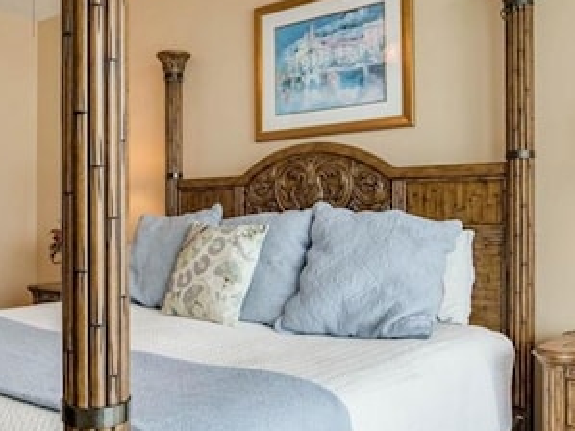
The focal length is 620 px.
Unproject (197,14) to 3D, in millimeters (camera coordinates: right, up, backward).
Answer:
(-582, 1269, -3914)

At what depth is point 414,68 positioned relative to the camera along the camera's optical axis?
3.16 meters

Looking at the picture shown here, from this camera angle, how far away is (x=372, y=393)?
5.53ft

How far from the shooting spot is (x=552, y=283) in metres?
2.84

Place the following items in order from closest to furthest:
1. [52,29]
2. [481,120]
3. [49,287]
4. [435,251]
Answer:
[435,251]
[481,120]
[49,287]
[52,29]

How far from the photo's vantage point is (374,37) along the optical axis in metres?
3.25

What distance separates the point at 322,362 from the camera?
188 cm

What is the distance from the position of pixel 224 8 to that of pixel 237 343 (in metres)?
2.37

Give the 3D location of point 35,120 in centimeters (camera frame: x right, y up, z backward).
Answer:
(-214, 81, -501)

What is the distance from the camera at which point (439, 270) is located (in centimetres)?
246

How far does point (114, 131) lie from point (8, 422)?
0.76m

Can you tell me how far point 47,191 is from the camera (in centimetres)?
494

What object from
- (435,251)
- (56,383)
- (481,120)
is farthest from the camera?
(481,120)

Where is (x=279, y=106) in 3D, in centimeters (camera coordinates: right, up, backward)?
(-6, 61, -354)

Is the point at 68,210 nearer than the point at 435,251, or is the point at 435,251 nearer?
the point at 68,210

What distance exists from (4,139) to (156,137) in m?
1.58

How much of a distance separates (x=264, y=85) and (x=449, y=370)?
6.70 feet

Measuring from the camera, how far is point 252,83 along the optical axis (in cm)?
366

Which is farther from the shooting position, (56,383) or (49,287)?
(49,287)

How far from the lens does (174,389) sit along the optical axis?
1484mm

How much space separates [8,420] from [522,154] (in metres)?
2.20

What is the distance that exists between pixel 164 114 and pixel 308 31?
1163 millimetres

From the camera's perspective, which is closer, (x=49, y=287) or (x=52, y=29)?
(x=49, y=287)
